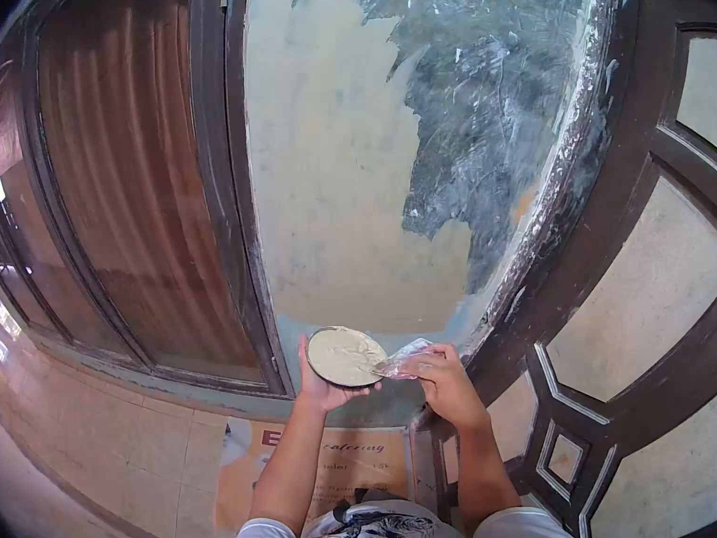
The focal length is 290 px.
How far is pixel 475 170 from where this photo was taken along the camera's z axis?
479mm

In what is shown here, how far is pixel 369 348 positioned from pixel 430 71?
0.507m

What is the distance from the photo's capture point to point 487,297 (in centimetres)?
70.6

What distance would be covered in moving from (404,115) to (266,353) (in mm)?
808

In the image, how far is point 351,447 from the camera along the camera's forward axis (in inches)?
51.03

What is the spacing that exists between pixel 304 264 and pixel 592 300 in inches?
24.39

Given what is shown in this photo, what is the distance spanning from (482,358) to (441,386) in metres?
0.550

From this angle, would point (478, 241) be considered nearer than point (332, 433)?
Yes

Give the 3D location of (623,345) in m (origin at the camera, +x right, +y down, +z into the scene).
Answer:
(0.472, 0.138, 0.340)

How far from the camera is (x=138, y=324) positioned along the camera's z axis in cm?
111.2

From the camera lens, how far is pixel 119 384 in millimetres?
1199

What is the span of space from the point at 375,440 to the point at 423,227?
4.052 feet

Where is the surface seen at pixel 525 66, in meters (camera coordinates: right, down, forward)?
(0.274, -0.339, 0.333)

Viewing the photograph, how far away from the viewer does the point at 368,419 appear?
4.151ft

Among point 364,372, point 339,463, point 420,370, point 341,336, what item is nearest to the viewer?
point 420,370

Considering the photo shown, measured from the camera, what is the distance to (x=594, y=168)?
1.291ft

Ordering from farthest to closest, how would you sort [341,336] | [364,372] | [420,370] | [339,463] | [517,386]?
[339,463]
[517,386]
[341,336]
[364,372]
[420,370]

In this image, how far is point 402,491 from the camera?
3.646 feet

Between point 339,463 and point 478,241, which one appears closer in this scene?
point 478,241

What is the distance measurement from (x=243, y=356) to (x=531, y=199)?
4.515 ft

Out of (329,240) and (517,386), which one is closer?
(329,240)

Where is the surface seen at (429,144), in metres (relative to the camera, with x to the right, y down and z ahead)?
(0.120, -0.213, 0.453)

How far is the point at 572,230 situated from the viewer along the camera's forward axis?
1.621ft
